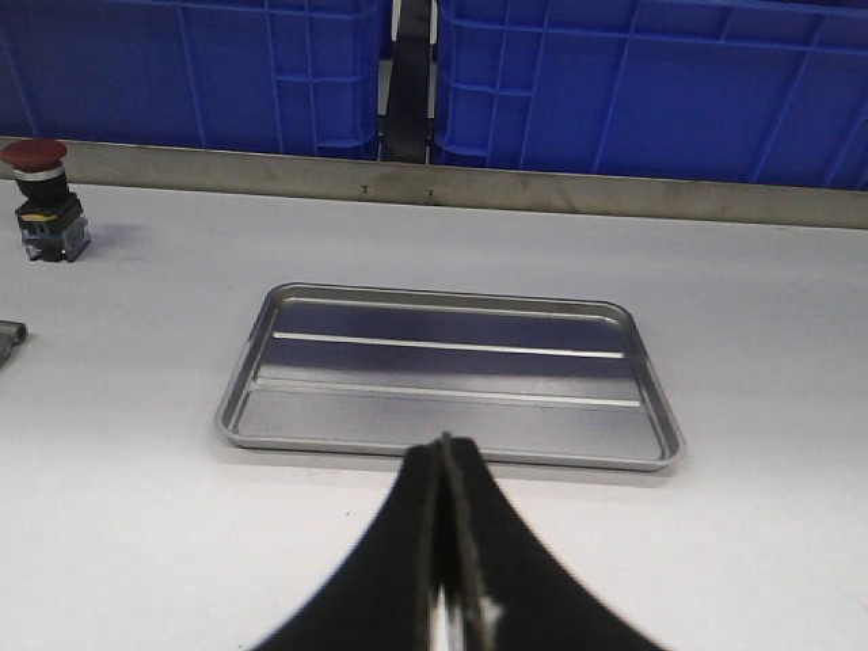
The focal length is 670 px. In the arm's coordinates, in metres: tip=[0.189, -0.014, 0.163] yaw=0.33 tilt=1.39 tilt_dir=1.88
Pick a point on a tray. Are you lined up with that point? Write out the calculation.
Tray: at (347, 369)
Going straight down, the gripper lands: below the picture
Gap right in the picture ≈ -0.041 m
Gap up in the picture ≈ 0.229 m
Picture right, in the arm's axes = (cos(yaw), sin(yaw)) = (cos(0.33), sin(0.33)) = (0.946, 0.324)
Picture up, in the arm's axes = (-sin(yaw), cos(yaw)) = (-0.324, 0.946)
Move = gap right × picture right + gap up × picture up = -0.041 × (0.946, 0.324) + 0.229 × (-0.324, 0.946) = (-0.113, 0.203) m
New position = tip + move = (0.189, -0.014) + (-0.113, 0.203) = (0.076, 0.189) m
Distance to move = √((-0.113)² + 0.203²) = 0.232 m
Lined up (within 0.02 m)? 0.232 ≥ 0.02, so no
